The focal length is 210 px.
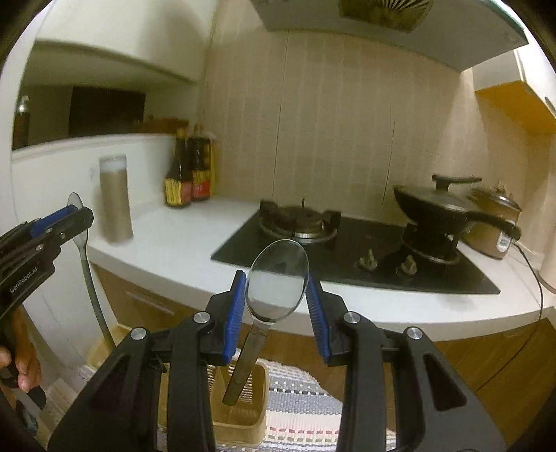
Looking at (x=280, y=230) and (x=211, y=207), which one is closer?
(x=280, y=230)

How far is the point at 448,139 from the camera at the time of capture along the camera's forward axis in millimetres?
625

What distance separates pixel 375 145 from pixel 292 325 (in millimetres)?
713

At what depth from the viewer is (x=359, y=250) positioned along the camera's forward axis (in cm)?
48.9

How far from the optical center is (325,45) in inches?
24.04

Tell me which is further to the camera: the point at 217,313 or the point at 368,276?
the point at 368,276

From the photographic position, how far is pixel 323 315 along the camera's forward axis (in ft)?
0.278

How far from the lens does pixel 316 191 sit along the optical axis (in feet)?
2.698

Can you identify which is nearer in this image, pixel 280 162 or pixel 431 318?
pixel 431 318

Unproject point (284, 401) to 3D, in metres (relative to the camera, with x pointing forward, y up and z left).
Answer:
(0.237, -0.258, -0.011)

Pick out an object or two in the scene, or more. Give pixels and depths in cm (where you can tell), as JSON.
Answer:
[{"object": "rice cooker", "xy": [486, 239]}, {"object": "striped cloth", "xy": [299, 403], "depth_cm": 23.3}, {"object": "black pan", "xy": [438, 209], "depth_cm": 40.8}, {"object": "white counter", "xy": [181, 243], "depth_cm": 45.2}, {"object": "gas hob", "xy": [348, 250], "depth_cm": 48.4}, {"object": "tall canister", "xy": [115, 198], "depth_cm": 36.9}]

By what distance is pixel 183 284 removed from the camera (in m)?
0.325

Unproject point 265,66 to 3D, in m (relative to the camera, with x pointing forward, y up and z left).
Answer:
(0.686, 0.644, 0.046)

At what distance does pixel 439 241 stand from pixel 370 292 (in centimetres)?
34.1

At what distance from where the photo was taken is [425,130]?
0.644 meters

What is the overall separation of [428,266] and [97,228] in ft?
2.781

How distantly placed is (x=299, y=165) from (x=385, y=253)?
1.566 ft

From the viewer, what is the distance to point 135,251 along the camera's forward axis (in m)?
0.389
